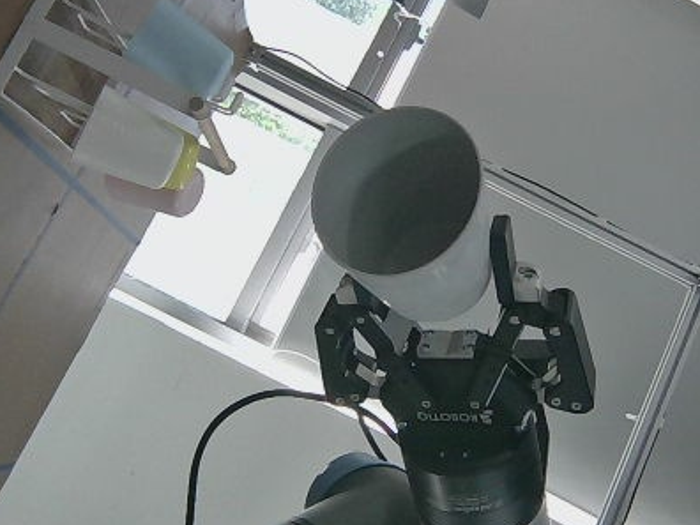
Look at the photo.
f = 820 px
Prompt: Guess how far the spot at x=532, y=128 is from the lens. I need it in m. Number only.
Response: 2.74

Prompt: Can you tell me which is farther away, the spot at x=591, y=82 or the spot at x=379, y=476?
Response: spot at x=591, y=82

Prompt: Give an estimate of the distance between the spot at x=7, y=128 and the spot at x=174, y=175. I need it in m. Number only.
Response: 0.16

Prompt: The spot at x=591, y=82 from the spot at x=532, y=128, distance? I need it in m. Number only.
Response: 0.26

